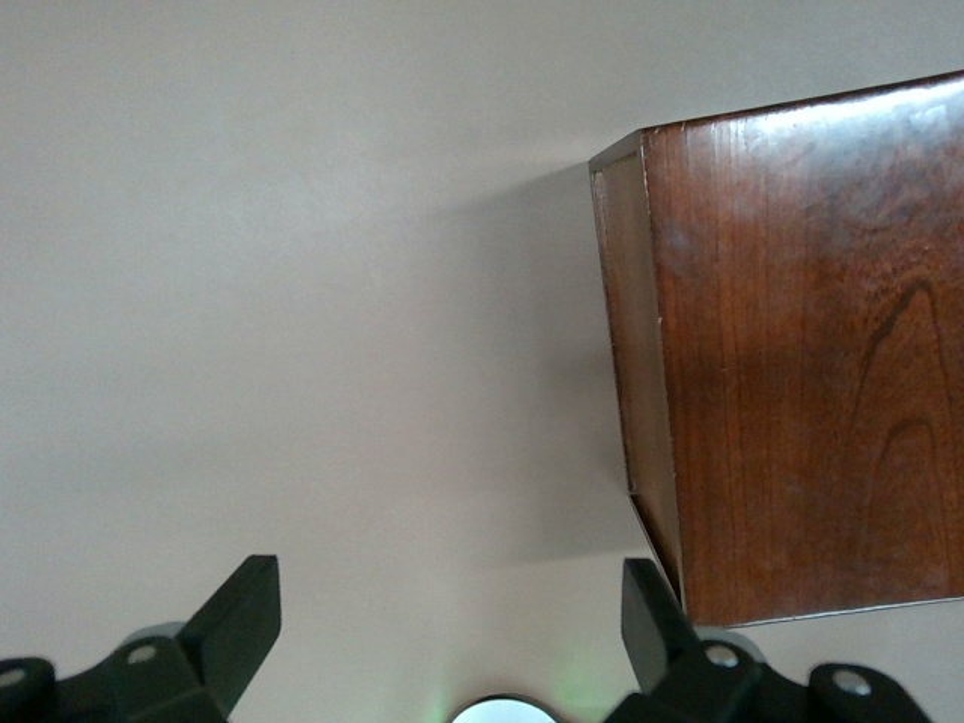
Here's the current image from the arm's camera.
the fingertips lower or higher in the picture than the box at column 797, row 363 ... lower
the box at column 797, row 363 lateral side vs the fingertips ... right
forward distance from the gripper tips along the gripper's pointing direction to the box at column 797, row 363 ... 20.6 cm
